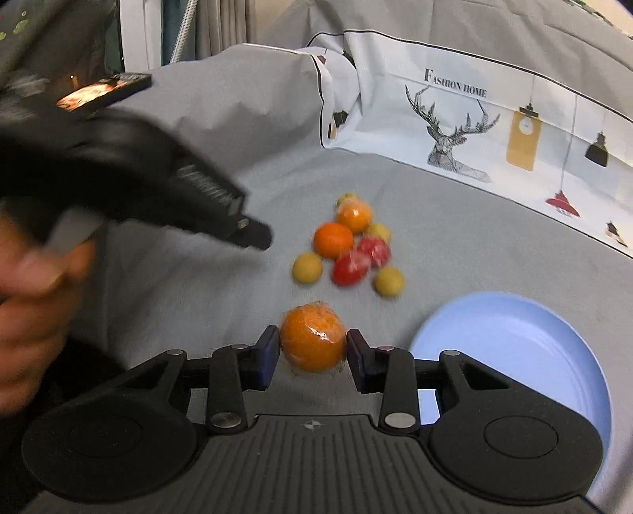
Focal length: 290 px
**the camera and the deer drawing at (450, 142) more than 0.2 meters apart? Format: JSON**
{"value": true}

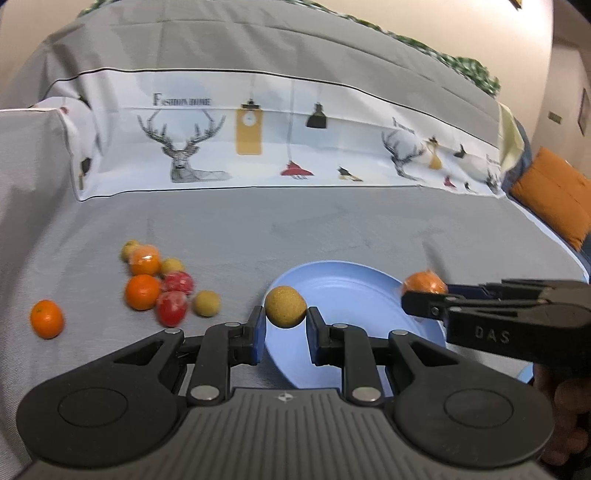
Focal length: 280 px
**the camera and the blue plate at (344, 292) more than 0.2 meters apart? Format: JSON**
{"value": true}

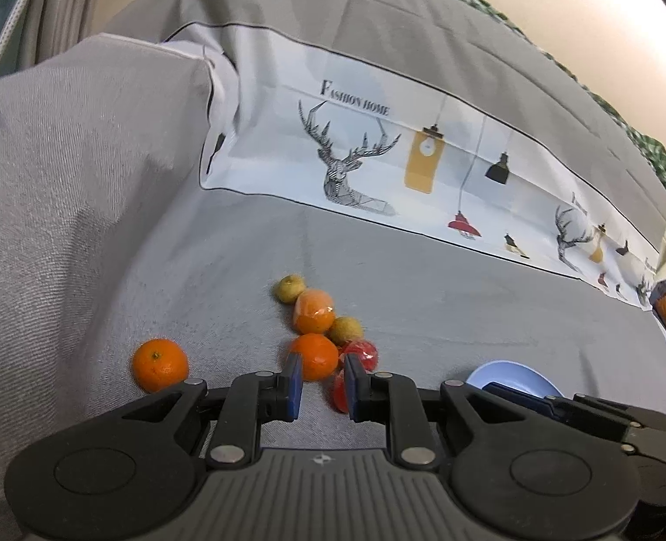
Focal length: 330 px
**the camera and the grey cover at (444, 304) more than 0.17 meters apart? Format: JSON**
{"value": true}

